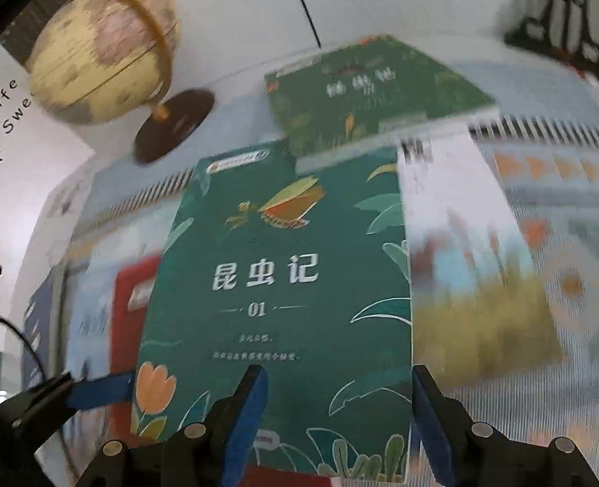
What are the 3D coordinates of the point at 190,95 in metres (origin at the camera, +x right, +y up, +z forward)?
(-0.155, 0.212, 0.361)

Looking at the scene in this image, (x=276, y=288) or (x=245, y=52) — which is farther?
(x=245, y=52)

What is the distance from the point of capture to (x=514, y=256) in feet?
0.457

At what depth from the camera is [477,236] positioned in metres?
0.153

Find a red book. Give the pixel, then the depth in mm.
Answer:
[128,322], 209 mm

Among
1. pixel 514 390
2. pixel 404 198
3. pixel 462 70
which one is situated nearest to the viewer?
pixel 514 390

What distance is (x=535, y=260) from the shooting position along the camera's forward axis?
0.456 feet

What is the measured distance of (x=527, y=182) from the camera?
0.163m

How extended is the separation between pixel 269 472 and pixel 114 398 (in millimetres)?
108

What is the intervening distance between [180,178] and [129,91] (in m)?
0.119

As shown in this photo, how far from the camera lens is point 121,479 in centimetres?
4.6

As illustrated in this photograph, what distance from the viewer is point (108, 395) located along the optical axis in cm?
14.0

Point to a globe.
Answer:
(104, 53)

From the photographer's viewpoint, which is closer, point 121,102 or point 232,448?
point 232,448

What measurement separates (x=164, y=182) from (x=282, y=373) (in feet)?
0.886

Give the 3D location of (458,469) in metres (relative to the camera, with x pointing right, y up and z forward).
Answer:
(0.040, -0.057, 0.051)

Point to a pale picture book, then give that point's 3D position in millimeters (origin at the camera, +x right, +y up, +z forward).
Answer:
(474, 312), at (93, -34, 135)

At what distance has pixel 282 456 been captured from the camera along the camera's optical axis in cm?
10.6

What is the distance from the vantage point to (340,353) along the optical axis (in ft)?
0.408

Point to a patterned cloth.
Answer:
(594, 269)

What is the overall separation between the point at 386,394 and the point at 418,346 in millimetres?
42
